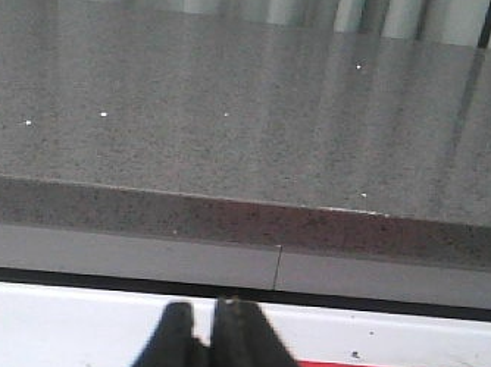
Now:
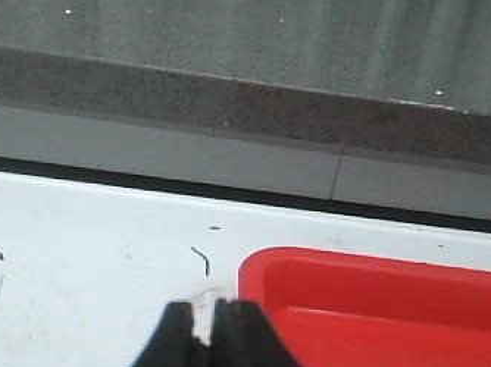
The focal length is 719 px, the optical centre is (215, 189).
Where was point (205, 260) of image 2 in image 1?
hidden
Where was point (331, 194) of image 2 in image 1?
[274, 285]
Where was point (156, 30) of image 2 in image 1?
[110, 137]
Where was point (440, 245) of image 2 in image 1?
[371, 333]
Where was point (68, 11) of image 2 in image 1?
[28, 121]
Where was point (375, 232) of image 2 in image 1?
[313, 323]
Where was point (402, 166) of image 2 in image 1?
[334, 262]
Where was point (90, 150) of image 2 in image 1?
[51, 258]
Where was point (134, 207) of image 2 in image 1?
[93, 312]
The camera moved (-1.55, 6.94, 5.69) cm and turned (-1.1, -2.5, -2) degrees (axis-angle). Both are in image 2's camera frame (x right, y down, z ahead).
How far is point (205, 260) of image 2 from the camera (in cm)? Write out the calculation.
In image 1: hidden, so can't triangulate
Estimated depth: about 47.0 cm
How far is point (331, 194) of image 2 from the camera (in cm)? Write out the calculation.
In image 1: (274, 285)
Lens distortion: small
Corrected for the turn = (274, 285) rotated by (1.1, 2.5, 2) degrees = (302, 274)
Disparity in y = 274 - 194 = 80 px
Pixels from centre = 274 - 189 = 85 px
Depth = (focal length * move down - pixels from centre * move ahead) / disparity = (719 * 6.94 - 85 * 5.69) / 80 = (4989.86 - 483.65) / 80 = 4506.21 / 80 = 56.3 cm
